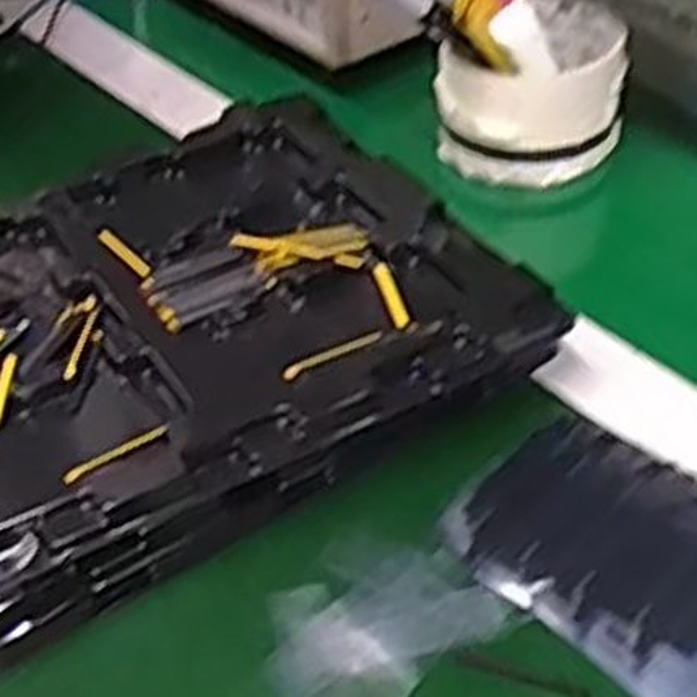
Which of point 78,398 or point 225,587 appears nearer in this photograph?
point 225,587

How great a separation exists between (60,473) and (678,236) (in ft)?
1.347

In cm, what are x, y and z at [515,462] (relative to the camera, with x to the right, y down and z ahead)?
(5.9, 4.1, 44.5)

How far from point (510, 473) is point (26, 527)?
0.169m

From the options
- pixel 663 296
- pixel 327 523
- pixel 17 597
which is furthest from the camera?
pixel 663 296

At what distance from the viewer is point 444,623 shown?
399 millimetres

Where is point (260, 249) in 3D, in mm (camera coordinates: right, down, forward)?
(-36, -40, 511)

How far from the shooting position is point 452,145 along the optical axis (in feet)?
1.995

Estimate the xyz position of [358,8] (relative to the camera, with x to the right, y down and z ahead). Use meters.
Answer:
(0.004, -0.170, 0.640)

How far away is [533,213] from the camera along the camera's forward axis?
2.023 feet

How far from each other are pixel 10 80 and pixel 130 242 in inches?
7.68

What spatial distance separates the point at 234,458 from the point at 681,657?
0.517 ft

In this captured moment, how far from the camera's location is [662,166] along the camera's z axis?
26.27 inches

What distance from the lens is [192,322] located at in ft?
1.595

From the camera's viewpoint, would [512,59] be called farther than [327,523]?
Yes

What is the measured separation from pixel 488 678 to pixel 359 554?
0.205 feet

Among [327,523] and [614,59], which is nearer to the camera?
[327,523]

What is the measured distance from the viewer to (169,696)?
1.226 feet

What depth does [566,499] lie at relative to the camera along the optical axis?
428 millimetres

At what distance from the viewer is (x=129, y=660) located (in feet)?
1.267

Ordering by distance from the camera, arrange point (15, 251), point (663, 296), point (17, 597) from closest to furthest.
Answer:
point (17, 597)
point (15, 251)
point (663, 296)

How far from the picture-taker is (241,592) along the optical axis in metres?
0.410

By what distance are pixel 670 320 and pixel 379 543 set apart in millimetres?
372
